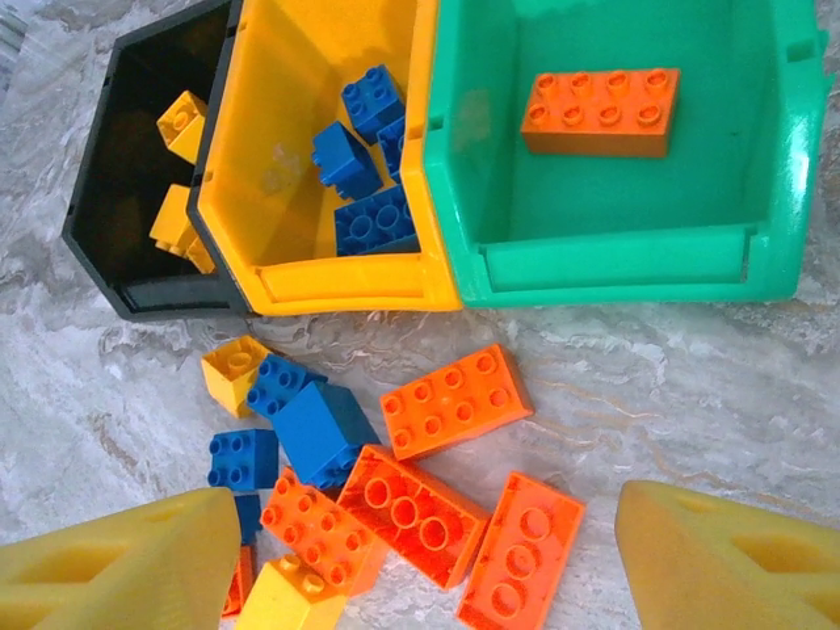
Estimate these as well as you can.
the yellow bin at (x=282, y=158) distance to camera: 28.4 cm.
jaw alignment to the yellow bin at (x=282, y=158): 7.7 cm to the left; 3.0 cm up.
